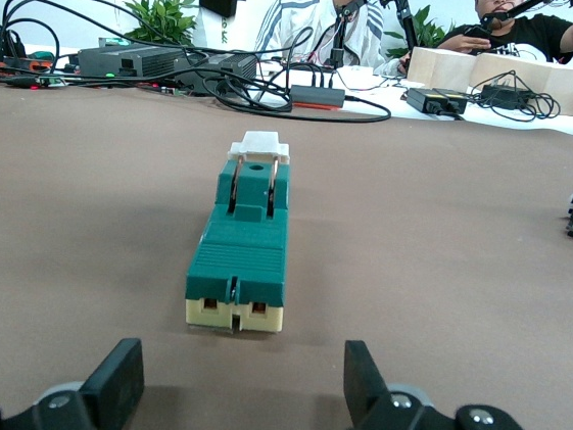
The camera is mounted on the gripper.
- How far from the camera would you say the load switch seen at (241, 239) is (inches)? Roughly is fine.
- 8 inches
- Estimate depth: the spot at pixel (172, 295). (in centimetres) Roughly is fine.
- 20 centimetres
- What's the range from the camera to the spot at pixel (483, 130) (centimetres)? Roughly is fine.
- 60 centimetres
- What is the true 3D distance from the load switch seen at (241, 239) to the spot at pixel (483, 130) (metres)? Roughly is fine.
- 0.54 metres
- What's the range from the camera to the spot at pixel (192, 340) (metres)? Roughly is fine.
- 0.17 metres
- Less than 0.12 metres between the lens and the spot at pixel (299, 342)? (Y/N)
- N
